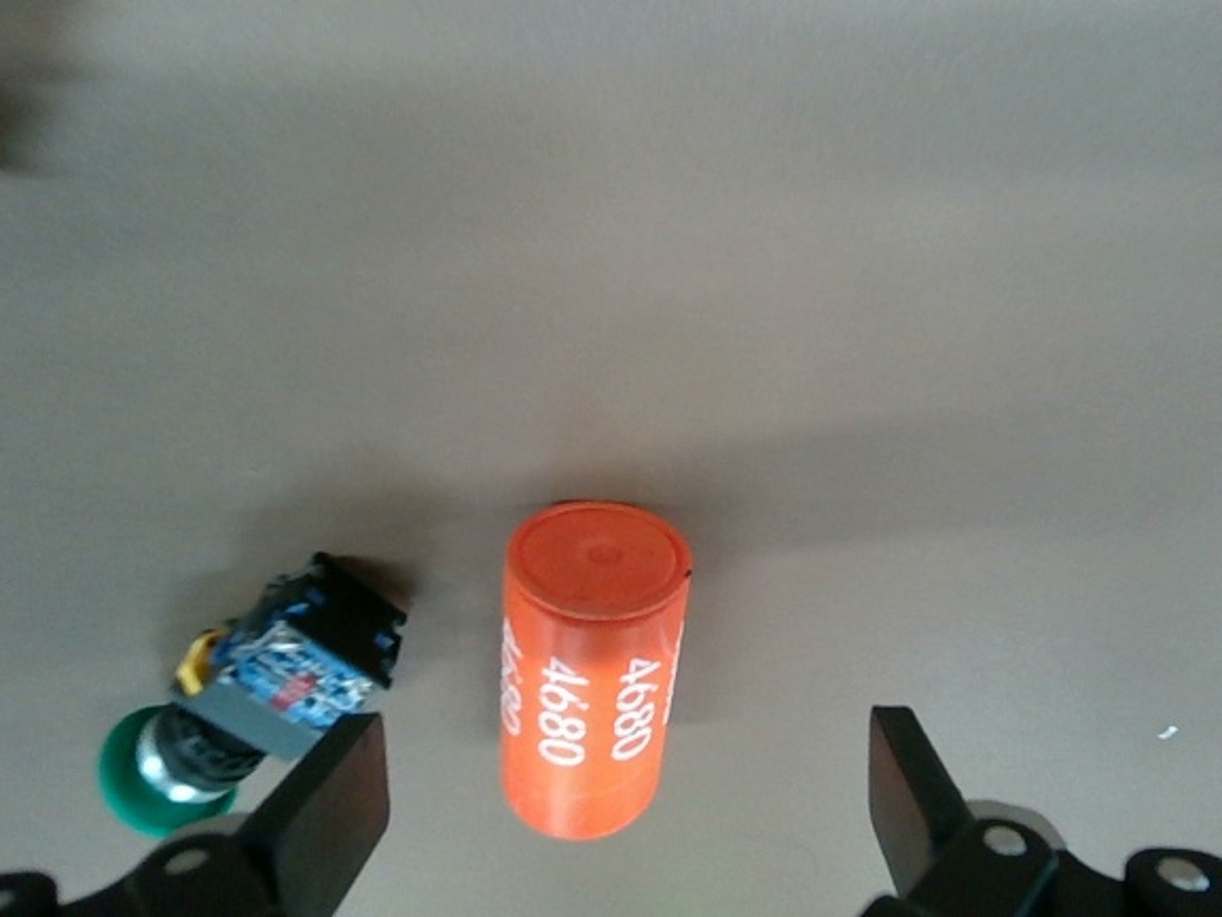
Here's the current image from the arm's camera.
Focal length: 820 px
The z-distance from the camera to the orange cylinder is 8 inches.
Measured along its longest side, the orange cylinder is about 4 inches.
